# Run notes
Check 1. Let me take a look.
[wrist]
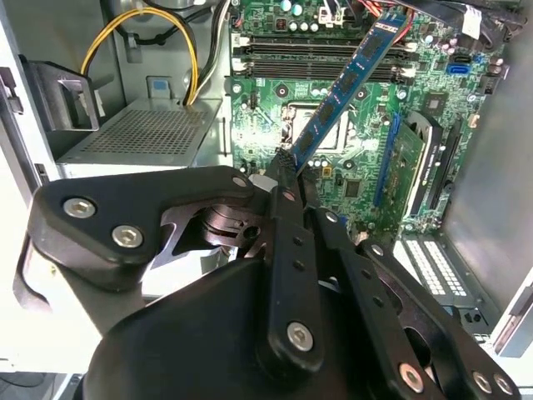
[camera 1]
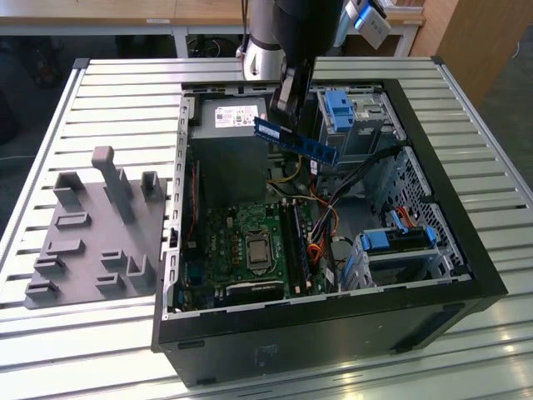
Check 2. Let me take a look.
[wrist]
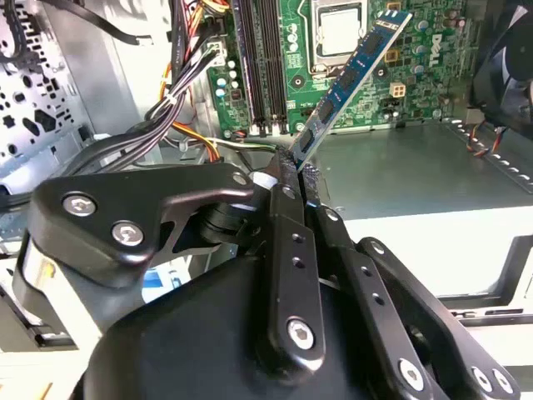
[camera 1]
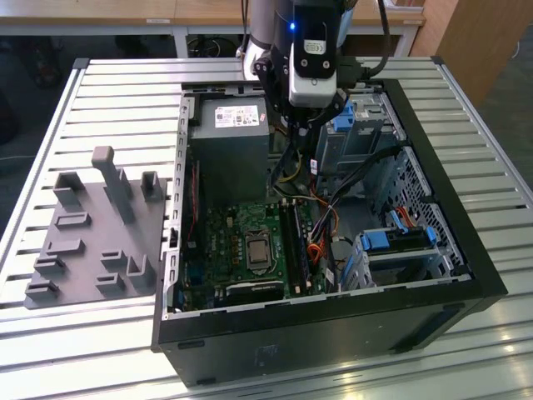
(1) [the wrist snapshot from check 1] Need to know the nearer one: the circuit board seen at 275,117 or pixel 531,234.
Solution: Depth-wise, of the circuit board seen at 275,117 and pixel 531,234, the nearer is pixel 531,234.
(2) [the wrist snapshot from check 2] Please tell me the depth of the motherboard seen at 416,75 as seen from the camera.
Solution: Looking through the camera, the motherboard seen at 416,75 is about 29.7 centimetres away.
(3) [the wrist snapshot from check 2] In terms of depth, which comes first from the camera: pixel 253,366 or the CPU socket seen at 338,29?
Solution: Comparing pixel 253,366 and the CPU socket seen at 338,29, the smaller distance from the camera belongs to pixel 253,366.
